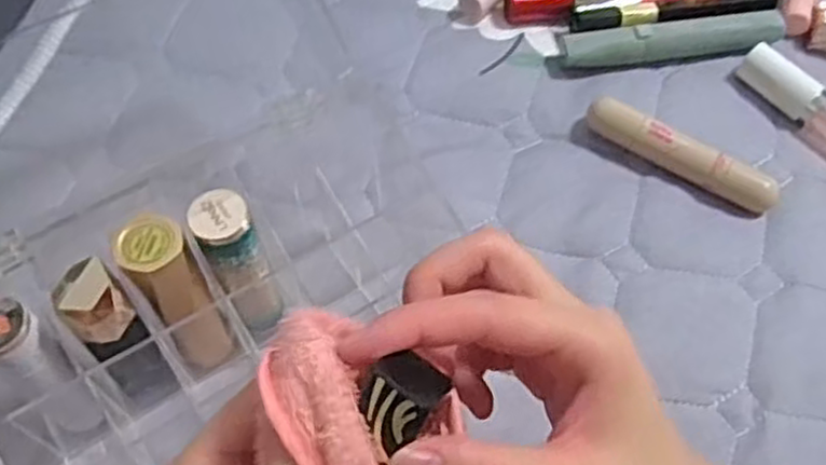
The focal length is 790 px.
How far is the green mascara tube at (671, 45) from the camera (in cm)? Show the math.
Edges: (556, 55), (786, 29)
Actual size ≈ 12.8 cm
Size in pixels = √((786 − 556)² + (55 − 29)²) = 231 px
Depth = focal length × actual size / size in pixels = 790 × 12.8 / 231 = 43.8 cm
